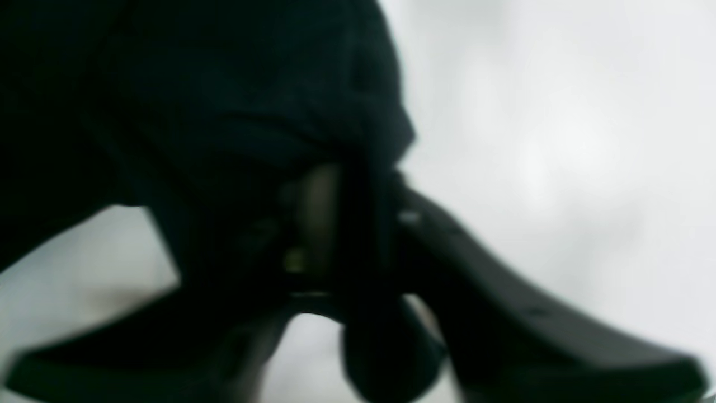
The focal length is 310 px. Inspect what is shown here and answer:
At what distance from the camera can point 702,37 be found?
0.410 ft

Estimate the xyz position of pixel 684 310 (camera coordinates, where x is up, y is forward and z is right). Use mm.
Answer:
(-51, 140, 153)

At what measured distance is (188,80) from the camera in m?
0.145

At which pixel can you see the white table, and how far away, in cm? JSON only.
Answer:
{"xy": [559, 140], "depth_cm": 13.8}

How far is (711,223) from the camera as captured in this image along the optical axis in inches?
5.28

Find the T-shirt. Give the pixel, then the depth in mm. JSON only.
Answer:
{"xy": [224, 101], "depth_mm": 142}

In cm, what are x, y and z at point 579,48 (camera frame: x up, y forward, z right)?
(6.7, 13.2, 9.6)

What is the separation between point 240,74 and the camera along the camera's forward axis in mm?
143

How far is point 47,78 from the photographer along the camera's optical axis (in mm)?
153

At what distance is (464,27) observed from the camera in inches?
5.41

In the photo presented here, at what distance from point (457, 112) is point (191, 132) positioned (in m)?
0.125

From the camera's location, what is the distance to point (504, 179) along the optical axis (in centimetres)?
14.3

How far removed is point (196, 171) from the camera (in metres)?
0.145

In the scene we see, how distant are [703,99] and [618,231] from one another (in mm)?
65

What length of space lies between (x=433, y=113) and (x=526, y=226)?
0.225ft
